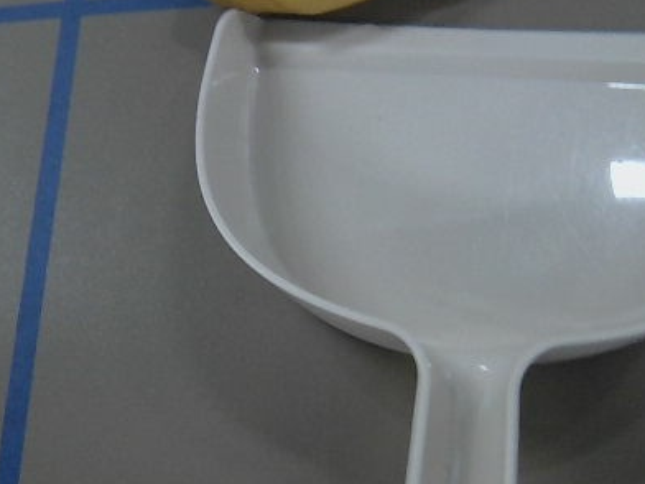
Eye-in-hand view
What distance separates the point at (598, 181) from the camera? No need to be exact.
31 cm
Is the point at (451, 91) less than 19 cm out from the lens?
No
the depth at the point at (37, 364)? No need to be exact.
31 cm
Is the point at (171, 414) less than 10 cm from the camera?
No
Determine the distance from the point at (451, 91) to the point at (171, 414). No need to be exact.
18 cm
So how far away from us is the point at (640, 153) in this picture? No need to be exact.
31 cm
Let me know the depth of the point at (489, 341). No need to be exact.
28 cm
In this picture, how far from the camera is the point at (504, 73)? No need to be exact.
34 cm
